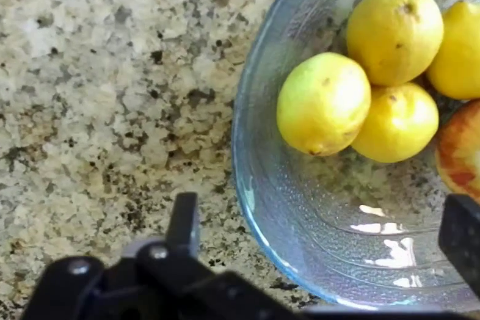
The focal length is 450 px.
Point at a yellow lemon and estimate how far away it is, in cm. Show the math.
Position in the image: (399, 127)
Edge pixels: (384, 162), (414, 84)
Span in pixels = sqrt((414 - 384)^2 + (162 - 84)^2) = 84 px
Actual span: about 5.6 cm
Depth = focal length * actual span / span in pixels = 450 * 5.6 / 84 = 30.0 cm
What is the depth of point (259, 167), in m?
0.29
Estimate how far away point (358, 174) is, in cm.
38.4
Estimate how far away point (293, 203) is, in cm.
33.0
